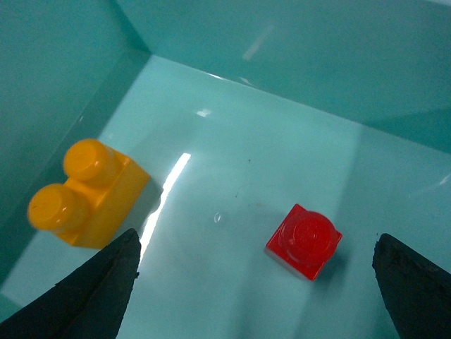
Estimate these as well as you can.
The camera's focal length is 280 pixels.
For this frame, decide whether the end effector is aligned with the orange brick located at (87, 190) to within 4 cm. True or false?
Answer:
false
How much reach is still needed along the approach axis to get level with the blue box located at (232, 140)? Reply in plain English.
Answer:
Along where the gripper points, the separation between its tips and the blue box located at (232, 140) is 12.7 cm.
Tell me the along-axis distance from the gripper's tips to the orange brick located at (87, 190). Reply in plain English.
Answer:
Looking down the gripper's axis, the fingertips are behind the orange brick located at (87, 190) by 6.2 cm.
